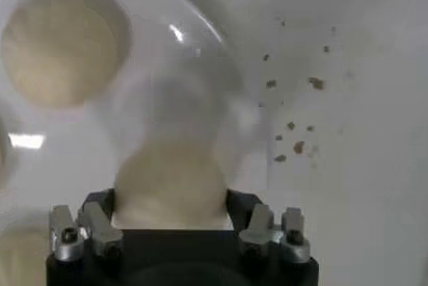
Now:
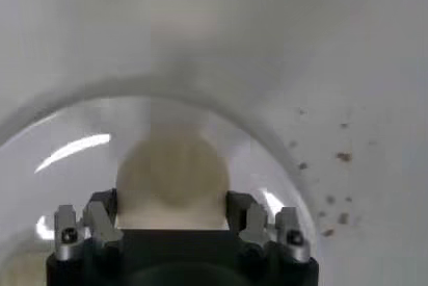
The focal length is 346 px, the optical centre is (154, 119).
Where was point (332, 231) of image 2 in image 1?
[288, 158]
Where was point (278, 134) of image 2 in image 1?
[252, 44]
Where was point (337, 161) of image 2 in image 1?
[308, 87]
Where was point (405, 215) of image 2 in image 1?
[365, 157]
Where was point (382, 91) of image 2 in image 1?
[378, 19]
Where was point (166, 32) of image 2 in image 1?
out of view
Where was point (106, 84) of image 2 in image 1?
out of view
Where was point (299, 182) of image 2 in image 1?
[262, 99]
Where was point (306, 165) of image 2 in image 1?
[275, 84]
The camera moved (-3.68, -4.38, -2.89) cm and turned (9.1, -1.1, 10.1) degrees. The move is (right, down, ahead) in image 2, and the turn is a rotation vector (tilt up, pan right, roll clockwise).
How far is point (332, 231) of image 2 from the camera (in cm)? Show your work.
Same point in image 1: (288, 158)
Lens distortion: small
Corrected for the turn = (288, 158) rotated by (-9.1, 1.1, -10.1) degrees = (309, 189)
Parallax in y = 189 - 231 = -42 px
Pixels from centre = 189 - 119 = 70 px
Depth = (focal length × move down - pixels from centre × move ahead) / parallax = (346 × (-4.38) - 70 × (-2.89)) / (-42) = (-1515.48 - (-202.3)) / (-42) = -1313.18 / (-42) = 31.3 cm
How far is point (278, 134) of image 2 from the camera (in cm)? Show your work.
Same point in image 1: (252, 44)
Lens distortion: small
Corrected for the turn = (252, 44) rotated by (-9.1, 1.1, -10.1) degrees = (247, 83)
Parallax in y = 83 - 134 = -51 px
Pixels from centre = 83 - 119 = -36 px
Depth = (focal length × move down - pixels from centre × move ahead) / parallax = (346 × (-4.38) - (-36) × (-2.89)) / (-51) = (-1515.48 - 104.04) / (-51) = -1619.52 / (-51) = 31.8 cm
